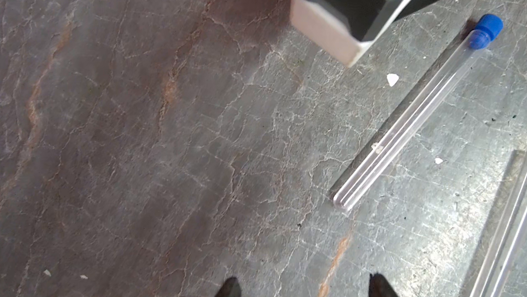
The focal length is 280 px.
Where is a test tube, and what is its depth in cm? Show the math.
Pixel: (387, 147)
Edge pixels: (337, 206), (497, 17)
Size in the image = √((497 - 337)² + (206 - 17)²) = 248 px
Real size ≈ 16.4 cm
Depth = focal length · real size / size in the image = 280 · 16.4 / 248 = 18.5 cm
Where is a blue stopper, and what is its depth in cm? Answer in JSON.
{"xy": [490, 25], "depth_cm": 19.2}
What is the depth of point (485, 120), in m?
0.201
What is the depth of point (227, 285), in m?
0.089
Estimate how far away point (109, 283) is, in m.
0.207
